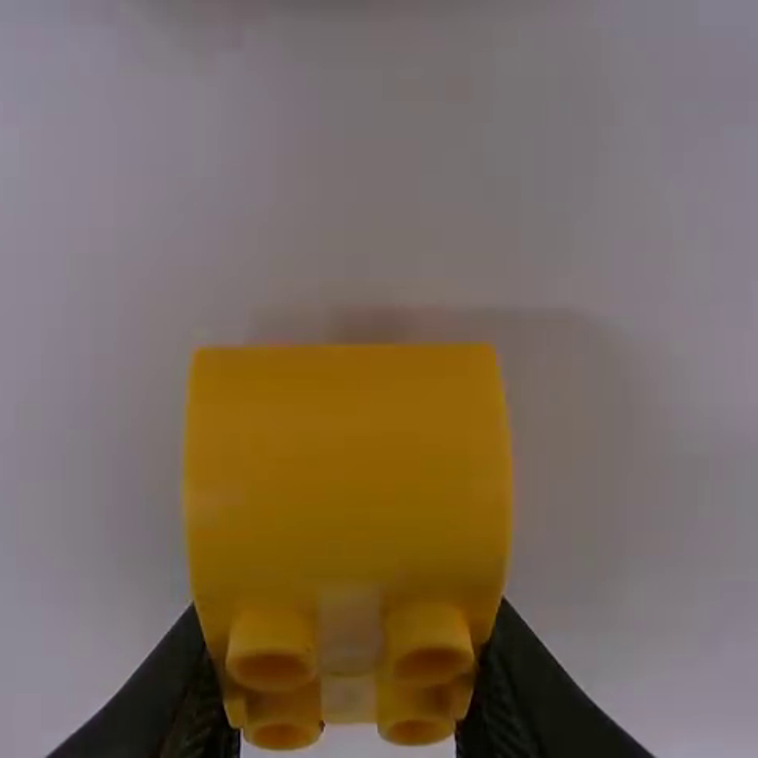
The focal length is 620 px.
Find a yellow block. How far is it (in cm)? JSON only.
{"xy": [349, 469], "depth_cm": 6.3}
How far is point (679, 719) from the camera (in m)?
0.11
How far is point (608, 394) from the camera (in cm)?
8.2
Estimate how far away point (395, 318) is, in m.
0.08
